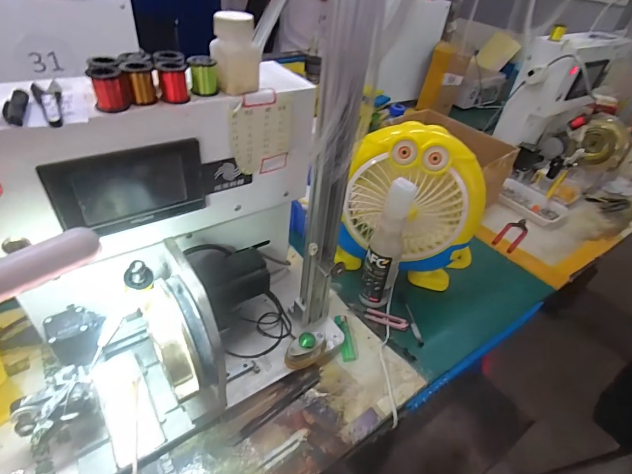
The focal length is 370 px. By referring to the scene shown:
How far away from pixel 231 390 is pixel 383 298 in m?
0.28

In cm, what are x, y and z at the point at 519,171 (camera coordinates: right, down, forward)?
(53.0, -17.0, 95.5)

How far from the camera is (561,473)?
1215 millimetres

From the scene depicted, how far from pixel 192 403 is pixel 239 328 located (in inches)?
5.09

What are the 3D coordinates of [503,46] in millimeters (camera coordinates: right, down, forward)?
(719, -731, 1407)

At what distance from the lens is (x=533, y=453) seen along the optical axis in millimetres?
1487

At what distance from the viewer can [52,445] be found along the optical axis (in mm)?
415

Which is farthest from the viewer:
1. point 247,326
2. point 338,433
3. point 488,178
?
point 488,178

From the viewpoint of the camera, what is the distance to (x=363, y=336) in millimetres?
563

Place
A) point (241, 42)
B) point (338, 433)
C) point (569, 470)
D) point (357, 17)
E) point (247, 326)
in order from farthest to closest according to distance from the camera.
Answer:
point (569, 470), point (247, 326), point (338, 433), point (241, 42), point (357, 17)

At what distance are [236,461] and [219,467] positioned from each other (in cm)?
2.0

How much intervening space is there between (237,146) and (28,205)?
0.638 feet

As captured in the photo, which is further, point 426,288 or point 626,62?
point 626,62

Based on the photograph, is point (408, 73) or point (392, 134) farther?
point (408, 73)

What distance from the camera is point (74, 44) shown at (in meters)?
0.71

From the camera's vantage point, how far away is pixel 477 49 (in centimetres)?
147.0

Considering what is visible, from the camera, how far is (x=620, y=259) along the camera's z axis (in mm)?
1562

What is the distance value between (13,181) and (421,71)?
1.29 metres

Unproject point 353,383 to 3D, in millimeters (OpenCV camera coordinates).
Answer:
(51, 201, 503)

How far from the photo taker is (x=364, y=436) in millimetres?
450

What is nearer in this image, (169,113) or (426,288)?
(169,113)

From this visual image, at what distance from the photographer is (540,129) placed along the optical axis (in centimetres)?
96.8

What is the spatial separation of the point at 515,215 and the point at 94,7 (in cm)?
97.6
